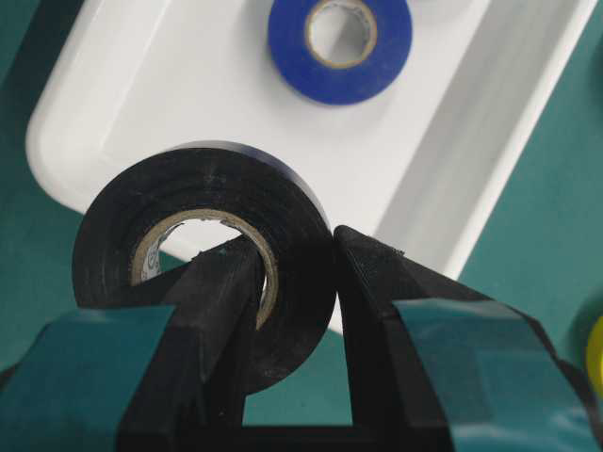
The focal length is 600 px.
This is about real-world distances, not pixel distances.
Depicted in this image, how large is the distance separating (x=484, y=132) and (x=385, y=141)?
0.053 metres

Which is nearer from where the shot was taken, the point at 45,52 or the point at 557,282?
the point at 45,52

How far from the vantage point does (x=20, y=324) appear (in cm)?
33.5

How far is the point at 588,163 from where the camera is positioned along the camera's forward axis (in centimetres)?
34.6

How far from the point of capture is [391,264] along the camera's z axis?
0.377 ft

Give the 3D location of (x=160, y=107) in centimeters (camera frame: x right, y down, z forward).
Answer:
(-7.2, -6.3, 33.1)

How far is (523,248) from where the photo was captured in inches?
13.74

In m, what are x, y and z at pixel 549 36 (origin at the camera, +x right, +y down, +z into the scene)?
(0.133, -0.096, 0.308)

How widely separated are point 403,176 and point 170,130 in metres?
0.134

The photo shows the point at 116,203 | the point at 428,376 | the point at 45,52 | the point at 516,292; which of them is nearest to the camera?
the point at 428,376

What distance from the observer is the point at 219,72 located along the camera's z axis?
332 mm

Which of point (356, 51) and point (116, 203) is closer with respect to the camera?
point (116, 203)

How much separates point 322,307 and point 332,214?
0.190 meters

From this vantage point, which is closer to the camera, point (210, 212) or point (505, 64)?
point (210, 212)

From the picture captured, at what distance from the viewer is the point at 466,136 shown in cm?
33.4

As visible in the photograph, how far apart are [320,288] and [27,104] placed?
240 millimetres

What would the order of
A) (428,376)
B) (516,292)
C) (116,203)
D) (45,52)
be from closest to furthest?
(428,376) → (116,203) → (45,52) → (516,292)

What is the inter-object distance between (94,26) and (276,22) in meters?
0.090

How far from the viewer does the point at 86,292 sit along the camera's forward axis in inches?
6.05

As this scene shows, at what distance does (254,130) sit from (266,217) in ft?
0.635

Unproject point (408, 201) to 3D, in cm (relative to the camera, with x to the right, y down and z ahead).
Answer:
(6.7, -1.2, 34.3)

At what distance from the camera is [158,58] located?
1.076ft

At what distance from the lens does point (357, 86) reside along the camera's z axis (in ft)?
1.037
